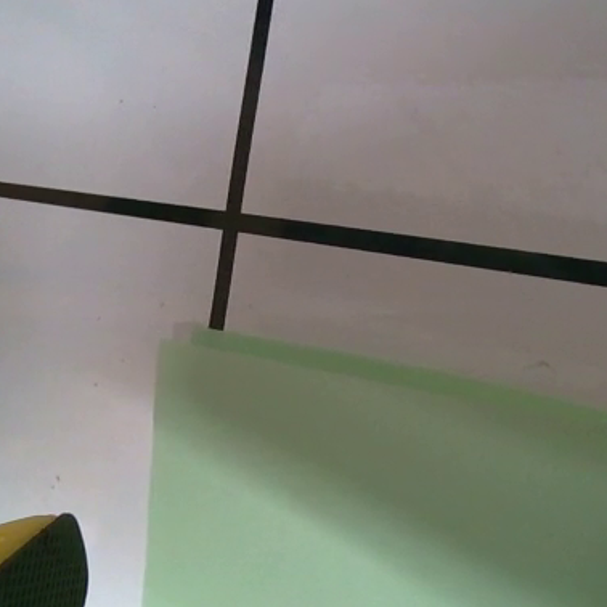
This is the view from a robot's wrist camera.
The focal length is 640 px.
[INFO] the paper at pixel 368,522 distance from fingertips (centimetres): 3
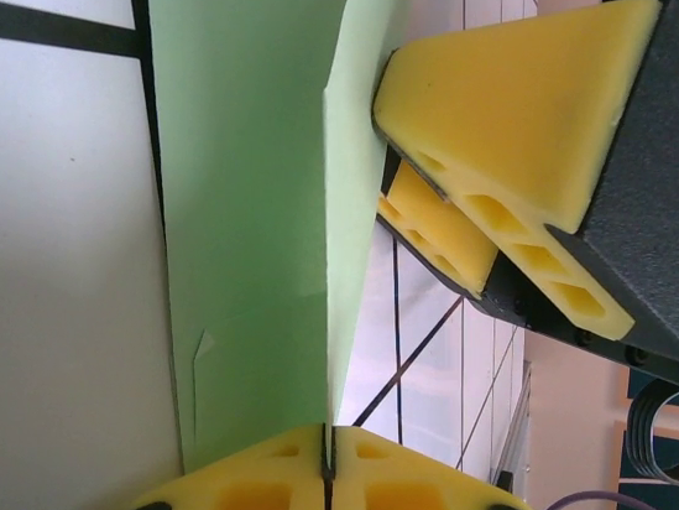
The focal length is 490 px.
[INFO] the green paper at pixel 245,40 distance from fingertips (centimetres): 8
